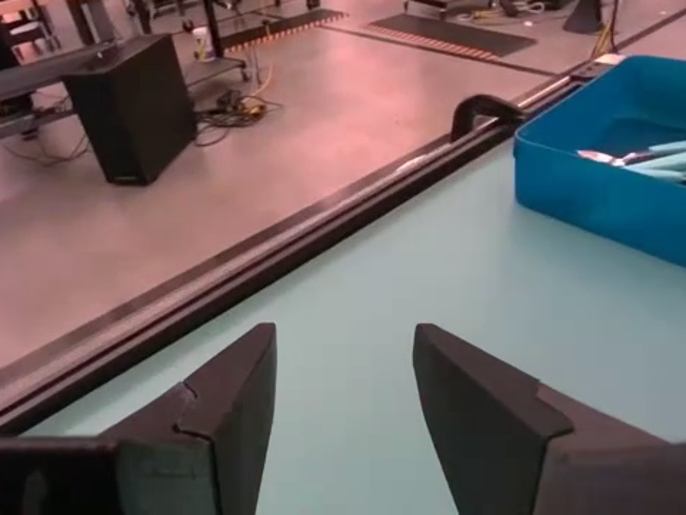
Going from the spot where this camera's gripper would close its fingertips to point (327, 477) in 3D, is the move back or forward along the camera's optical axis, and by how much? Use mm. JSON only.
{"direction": "forward", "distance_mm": 153}

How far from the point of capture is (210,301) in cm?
35.7

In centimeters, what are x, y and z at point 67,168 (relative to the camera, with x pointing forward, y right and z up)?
(253.3, -158.4, 51.6)

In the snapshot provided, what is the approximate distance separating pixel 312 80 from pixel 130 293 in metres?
2.080

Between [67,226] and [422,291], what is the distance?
7.212 ft

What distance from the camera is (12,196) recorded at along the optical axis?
92.64 inches

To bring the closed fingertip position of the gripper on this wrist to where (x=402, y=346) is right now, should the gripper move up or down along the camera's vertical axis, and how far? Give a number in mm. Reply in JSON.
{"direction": "down", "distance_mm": 43}

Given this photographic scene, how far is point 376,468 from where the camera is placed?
0.265m

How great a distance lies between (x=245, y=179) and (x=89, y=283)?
0.873 metres

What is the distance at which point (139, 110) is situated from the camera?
2.158 meters

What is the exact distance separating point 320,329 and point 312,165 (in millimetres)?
2024

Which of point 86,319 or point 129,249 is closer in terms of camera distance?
point 86,319

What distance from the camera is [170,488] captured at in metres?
0.043

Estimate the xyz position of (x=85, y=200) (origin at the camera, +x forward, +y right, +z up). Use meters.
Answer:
(2.243, -1.310, 0.288)

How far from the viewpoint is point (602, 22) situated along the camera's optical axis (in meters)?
3.169

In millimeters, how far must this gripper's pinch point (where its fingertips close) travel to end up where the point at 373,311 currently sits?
250

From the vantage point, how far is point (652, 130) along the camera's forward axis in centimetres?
53.4

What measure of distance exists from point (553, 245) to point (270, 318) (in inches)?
9.54

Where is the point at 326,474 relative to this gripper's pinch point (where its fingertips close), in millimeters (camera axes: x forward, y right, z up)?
(154, -11, -104)

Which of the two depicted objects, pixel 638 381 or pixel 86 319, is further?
pixel 86 319

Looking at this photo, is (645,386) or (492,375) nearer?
(492,375)

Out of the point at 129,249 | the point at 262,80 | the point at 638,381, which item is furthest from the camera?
the point at 262,80

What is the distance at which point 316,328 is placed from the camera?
34.9 centimetres

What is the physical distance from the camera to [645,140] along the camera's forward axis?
51.9 cm

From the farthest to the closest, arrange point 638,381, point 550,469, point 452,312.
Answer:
point 452,312 → point 638,381 → point 550,469

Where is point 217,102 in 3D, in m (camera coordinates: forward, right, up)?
(3.007, -0.830, 1.026)

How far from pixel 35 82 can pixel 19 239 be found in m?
0.812
